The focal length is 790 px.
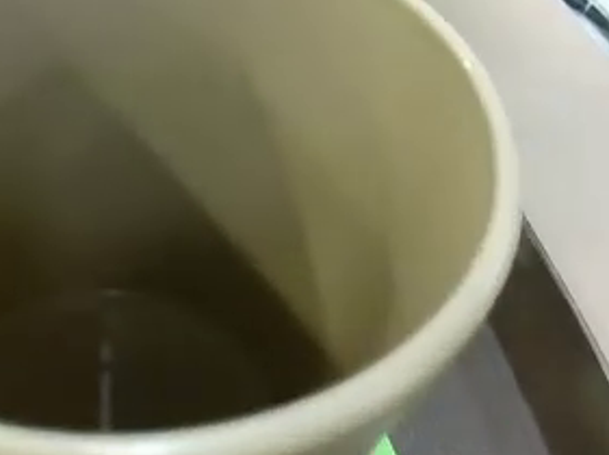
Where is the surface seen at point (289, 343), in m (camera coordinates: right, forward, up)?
(-0.002, 0.147, -0.022)

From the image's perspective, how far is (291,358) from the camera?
148 millimetres

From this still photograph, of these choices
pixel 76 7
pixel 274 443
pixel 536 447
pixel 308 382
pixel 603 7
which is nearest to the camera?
pixel 274 443

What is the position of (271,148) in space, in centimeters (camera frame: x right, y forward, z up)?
(-0.5, 12.8, 1.3)

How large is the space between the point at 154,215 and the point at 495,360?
165 mm

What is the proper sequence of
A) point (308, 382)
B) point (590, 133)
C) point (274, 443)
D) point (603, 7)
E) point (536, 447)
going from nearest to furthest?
point (274, 443), point (308, 382), point (536, 447), point (590, 133), point (603, 7)

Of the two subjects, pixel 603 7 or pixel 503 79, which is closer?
pixel 503 79

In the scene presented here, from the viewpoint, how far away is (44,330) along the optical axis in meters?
0.155

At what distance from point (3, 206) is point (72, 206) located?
0.013 m

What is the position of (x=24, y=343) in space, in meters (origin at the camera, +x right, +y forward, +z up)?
(-0.057, 0.153, -0.024)

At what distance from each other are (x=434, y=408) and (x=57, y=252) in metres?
0.148

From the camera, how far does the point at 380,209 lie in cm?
11.3

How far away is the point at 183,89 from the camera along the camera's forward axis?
12.7 cm

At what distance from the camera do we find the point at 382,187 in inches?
4.39

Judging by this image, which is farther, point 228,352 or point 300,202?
point 228,352

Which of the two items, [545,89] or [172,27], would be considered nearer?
[172,27]

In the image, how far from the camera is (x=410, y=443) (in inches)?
9.52

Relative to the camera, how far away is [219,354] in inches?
6.26

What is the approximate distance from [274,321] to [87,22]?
0.065 meters

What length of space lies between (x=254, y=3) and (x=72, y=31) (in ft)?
0.099

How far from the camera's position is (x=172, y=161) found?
0.451 feet

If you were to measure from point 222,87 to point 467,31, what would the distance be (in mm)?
330

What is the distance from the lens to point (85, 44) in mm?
121
